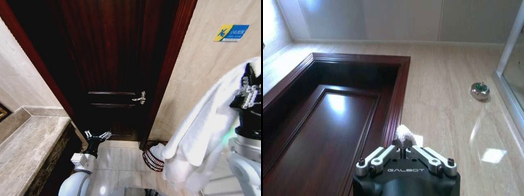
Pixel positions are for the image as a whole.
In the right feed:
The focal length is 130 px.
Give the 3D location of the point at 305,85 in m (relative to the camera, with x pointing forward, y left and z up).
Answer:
(0.957, 0.644, 0.077)

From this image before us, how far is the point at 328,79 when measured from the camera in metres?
1.05

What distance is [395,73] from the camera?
934 mm

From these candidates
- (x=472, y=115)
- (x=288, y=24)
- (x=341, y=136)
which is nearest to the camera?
(x=472, y=115)

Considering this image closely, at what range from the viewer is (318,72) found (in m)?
1.05

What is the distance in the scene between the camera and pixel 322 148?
2.248 feet

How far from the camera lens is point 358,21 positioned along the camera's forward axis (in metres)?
1.12

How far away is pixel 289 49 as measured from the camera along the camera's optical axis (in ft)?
4.02

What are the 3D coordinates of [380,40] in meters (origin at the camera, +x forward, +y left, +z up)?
(1.162, 0.116, 0.390)

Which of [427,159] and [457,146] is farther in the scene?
[457,146]

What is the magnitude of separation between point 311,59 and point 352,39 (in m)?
0.36

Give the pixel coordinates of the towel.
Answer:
[404, 133]

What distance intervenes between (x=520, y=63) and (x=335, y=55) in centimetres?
115.5

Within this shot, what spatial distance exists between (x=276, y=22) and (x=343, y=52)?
0.67m

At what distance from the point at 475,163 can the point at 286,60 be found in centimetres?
142.3

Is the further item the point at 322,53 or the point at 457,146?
the point at 322,53

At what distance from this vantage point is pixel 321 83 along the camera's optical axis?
1.04 meters

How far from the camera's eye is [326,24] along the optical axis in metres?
1.20
